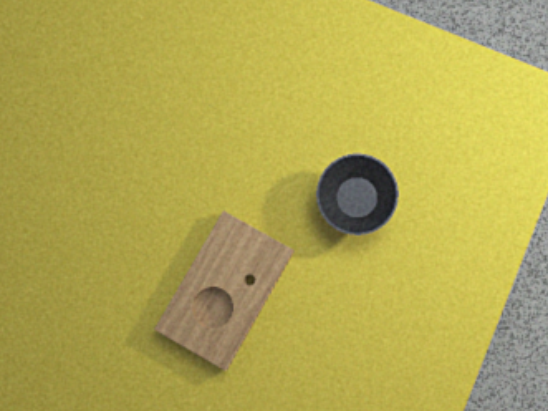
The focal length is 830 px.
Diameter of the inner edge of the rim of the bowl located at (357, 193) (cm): 7.6
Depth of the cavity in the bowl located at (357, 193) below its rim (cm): 2.8
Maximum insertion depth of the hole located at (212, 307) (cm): 1.5
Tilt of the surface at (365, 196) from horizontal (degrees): 0
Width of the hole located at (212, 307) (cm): 4.1
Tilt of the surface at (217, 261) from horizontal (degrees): 0
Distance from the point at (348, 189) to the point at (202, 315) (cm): 19.3
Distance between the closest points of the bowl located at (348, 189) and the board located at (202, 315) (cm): 4.7
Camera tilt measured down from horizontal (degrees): 82
